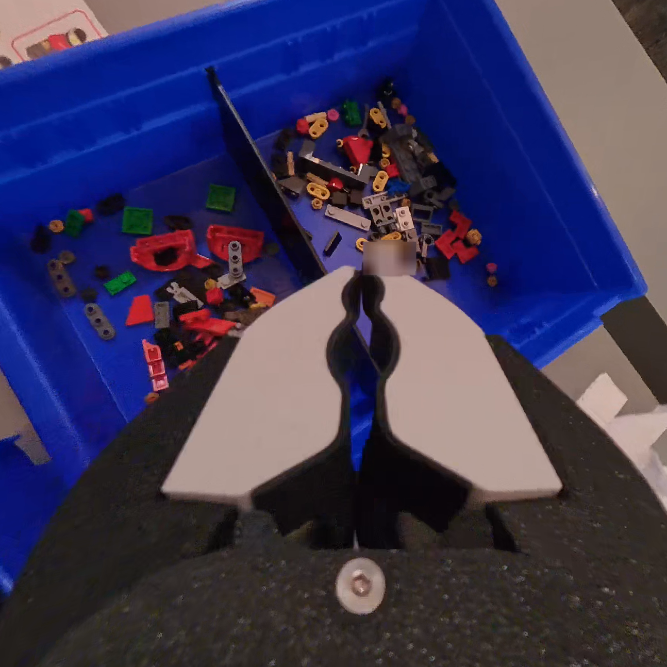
Q1. Would the spot at pixel (70, 334) be more than 60cm from the camera in this shot?
A1. No.

Q2. How much distance lies between the spot at pixel (133, 76) and the spot at pixel (90, 91), point to point? I need it in cm. Reply in plain English.
A2. The segment joining the spot at pixel (133, 76) and the spot at pixel (90, 91) has a length of 1.9cm.

Q3. 30cm — is the spot at pixel (133, 76) closer than that to the camera?
A3. Yes.

Q4. How far away from the viewer does the spot at pixel (90, 91) sit? I need it in cm. Reply in plain English.
A4. The range from the camera to the spot at pixel (90, 91) is 18.3cm.

Q5. How far is the spot at pixel (354, 155) from the spot at pixel (50, 472)? I need it in cm. Reply in plain English.
A5. The 3D distance between the spot at pixel (354, 155) and the spot at pixel (50, 472) comes to 25.3cm.

Q6. Under 40cm from the camera, the spot at pixel (354, 155)?
A6. Yes.

Q7. Is the spot at pixel (502, 260) located more distant from the camera compared to the spot at pixel (50, 472)?
A7. Yes.

